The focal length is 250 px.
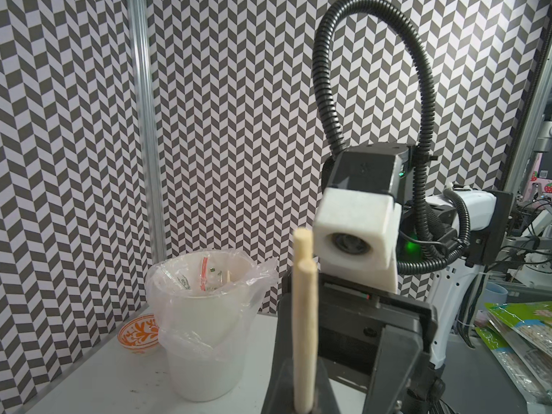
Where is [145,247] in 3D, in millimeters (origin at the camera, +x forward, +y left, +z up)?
(756, 388, -118)

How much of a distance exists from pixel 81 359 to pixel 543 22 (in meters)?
1.26

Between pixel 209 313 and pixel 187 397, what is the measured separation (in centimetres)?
20.0

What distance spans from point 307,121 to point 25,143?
56.8cm

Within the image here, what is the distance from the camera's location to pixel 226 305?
0.43 metres

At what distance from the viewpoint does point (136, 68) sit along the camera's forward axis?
2.247 feet

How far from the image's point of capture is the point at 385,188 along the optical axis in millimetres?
103

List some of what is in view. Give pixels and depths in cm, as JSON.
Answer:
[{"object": "lined bin", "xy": [202, 370], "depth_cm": 44.6}, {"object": "stick tops", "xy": [305, 253], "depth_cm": 6.4}]

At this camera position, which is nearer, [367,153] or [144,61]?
[367,153]

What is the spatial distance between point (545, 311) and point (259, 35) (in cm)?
100.7

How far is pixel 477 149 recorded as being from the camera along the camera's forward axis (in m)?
0.61

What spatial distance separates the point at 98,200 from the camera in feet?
1.97

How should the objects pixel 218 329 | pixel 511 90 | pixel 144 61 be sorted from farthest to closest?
pixel 144 61
pixel 511 90
pixel 218 329

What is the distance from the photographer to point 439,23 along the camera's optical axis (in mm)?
576

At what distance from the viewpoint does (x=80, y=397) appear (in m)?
0.48

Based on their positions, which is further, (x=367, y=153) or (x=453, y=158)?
(x=453, y=158)

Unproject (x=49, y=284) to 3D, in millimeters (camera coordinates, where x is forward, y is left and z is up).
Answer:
(507, 448, -147)

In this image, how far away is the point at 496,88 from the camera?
57.7 centimetres
